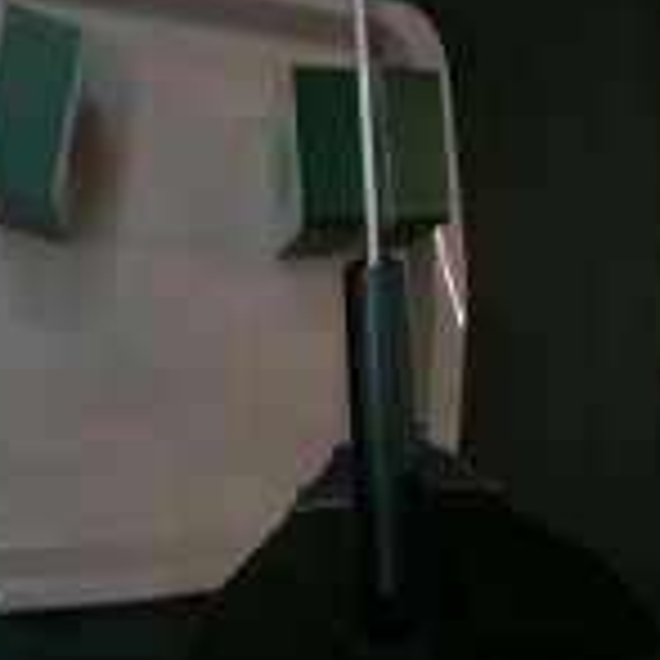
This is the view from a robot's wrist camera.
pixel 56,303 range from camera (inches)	7.9
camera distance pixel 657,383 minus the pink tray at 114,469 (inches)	3.0
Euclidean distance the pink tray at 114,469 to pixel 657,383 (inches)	8.2
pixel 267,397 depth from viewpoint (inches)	8.6
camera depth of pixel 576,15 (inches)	10.6
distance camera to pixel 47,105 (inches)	6.6
